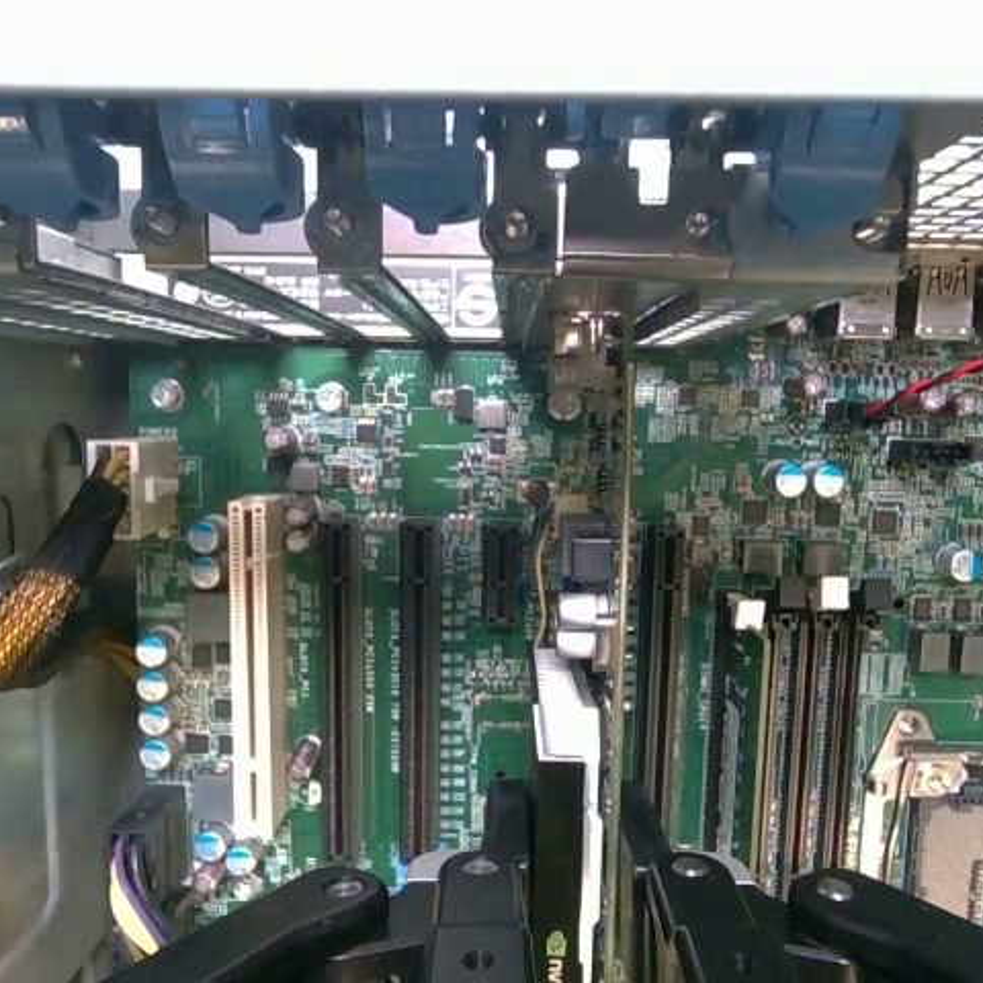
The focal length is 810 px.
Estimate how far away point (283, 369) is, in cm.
20.1
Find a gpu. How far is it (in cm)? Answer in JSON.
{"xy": [582, 617], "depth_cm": 14.8}
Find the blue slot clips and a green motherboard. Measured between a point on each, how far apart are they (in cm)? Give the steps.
Blue slot clips: pixel (426, 154), depth ≈ 7.9 cm
Green motherboard: pixel (447, 410), depth ≈ 20.2 cm
Difference across the image ≈ 1.3 cm
Depth difference = 20.2 - 7.9 = 12.3 cm
Straight-line distance = sqrt(difference across the image^2 + depth difference^2) = sqrt(1.3^2 + 12.3^2) = 12.4 cm
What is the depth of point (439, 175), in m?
0.081
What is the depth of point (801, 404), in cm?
20.1
